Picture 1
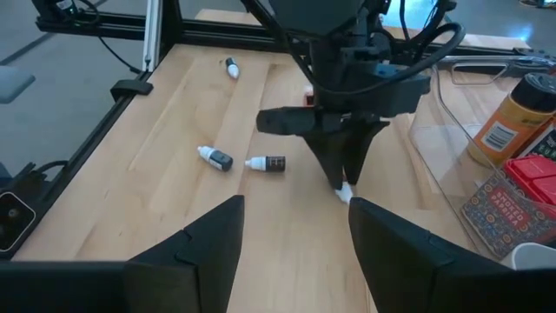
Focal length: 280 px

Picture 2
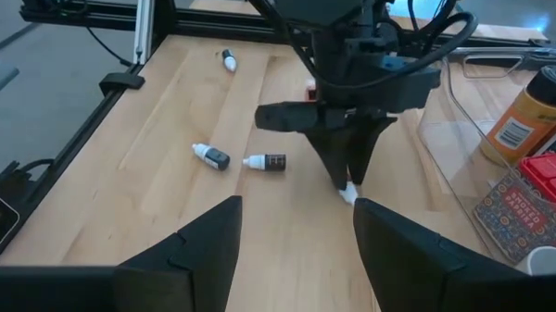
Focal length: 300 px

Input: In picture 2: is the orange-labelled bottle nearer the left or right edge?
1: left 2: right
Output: 2
